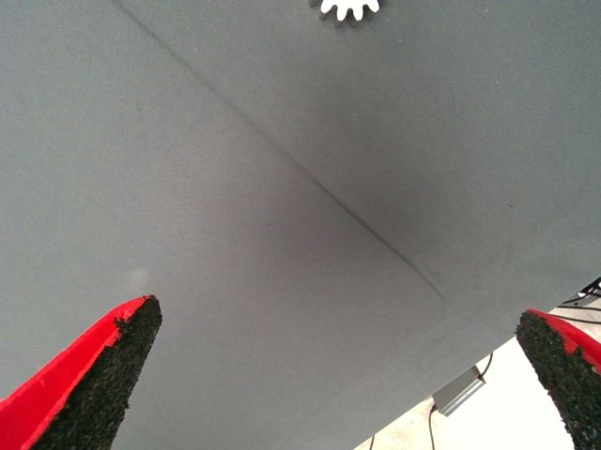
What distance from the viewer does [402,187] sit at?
8.64 inches

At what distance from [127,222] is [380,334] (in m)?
0.19

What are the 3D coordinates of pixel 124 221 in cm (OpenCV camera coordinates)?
(-11.4, -0.4, 22.7)

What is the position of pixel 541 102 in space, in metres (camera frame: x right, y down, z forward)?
(0.131, -0.070, 0.201)

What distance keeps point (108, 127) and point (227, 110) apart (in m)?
0.07

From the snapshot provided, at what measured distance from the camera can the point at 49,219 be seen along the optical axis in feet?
0.74

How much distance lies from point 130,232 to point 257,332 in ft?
0.36

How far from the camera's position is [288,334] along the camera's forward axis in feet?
0.85

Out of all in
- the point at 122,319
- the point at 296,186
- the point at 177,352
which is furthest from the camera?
the point at 177,352

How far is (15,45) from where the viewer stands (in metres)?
0.19

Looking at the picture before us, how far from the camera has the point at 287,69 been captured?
19.4 cm

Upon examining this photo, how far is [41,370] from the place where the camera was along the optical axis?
65mm

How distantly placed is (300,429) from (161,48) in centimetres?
28.8

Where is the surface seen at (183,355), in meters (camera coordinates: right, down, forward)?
(-0.091, 0.093, 0.267)

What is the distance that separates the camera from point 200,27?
0.610ft

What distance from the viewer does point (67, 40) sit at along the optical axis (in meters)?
0.19

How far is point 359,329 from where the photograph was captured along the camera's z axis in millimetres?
258

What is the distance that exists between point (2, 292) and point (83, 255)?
68 millimetres

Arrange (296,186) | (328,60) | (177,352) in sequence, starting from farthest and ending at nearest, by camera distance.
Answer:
(177,352) → (296,186) → (328,60)

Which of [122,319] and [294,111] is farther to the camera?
[294,111]

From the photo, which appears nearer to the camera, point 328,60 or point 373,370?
point 328,60

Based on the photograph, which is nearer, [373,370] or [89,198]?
[89,198]

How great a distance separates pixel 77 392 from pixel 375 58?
0.628ft
